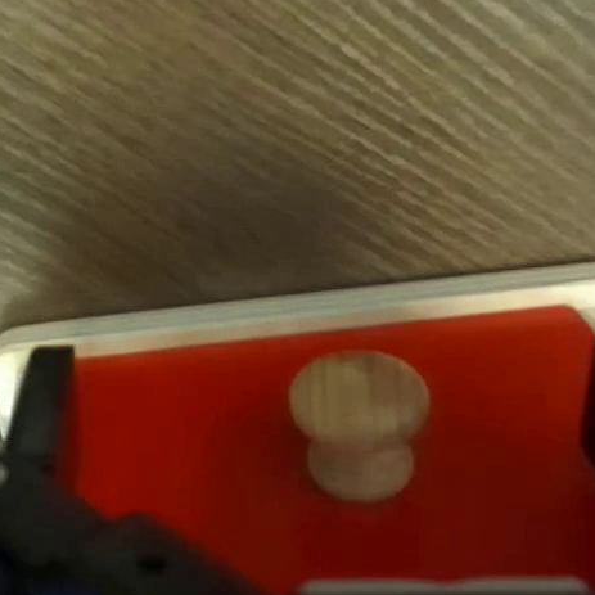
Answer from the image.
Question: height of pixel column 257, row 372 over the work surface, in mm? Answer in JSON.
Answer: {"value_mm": 26}

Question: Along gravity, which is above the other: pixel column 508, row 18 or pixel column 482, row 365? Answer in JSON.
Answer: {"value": "pixel column 482, row 365"}

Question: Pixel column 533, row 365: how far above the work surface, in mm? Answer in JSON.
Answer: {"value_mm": 32}

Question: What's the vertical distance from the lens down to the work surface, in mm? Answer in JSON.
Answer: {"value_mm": 189}

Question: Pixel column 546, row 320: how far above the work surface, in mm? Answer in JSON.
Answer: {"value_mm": 15}

